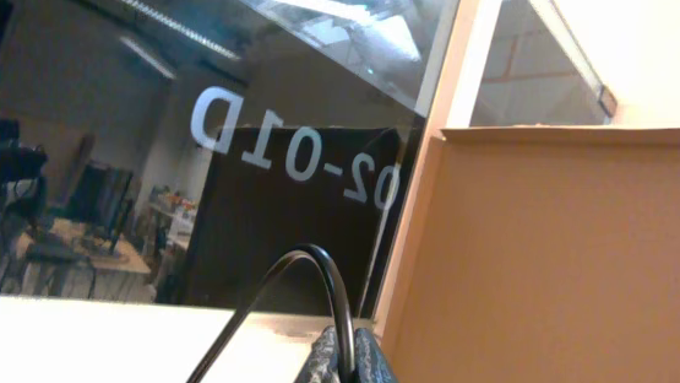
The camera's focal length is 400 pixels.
[request] how much further back is the spot at (326,151) compared to the spot at (201,76)
[reply] 14.5 centimetres
[request] what is distance of the spot at (664,285) to the camera
[reply] 46.8 centimetres
[request] Which is farther away in this picture, the spot at (259,3) or the spot at (120,125)?
[reply] The spot at (259,3)
[request] Give the 3D distance separating the spot at (326,151) and the spot at (47,11).
[reply] 40.2 centimetres
[request] 91 centimetres — is the spot at (153,32) closer than that to the camera? (yes/no)
[reply] Yes
[request] I need the actual distance from the spot at (120,125) to the spot at (259,3), not the on-screen one.
[reply] 25.7 centimetres
[request] I'd like the distance from the camera to the spot at (47,11).
[reply] 43.2 centimetres
